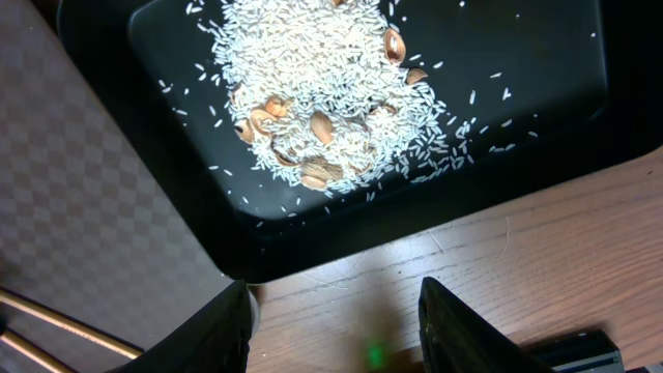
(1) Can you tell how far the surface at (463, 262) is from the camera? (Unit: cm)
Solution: 25.7 cm
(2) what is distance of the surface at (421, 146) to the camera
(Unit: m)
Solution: 0.217 m
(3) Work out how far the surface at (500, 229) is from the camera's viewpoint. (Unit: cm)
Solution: 24.4 cm
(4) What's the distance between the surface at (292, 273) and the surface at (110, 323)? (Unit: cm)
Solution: 20.4 cm
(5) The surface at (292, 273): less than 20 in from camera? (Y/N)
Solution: Y
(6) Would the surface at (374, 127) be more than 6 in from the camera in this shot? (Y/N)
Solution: Y
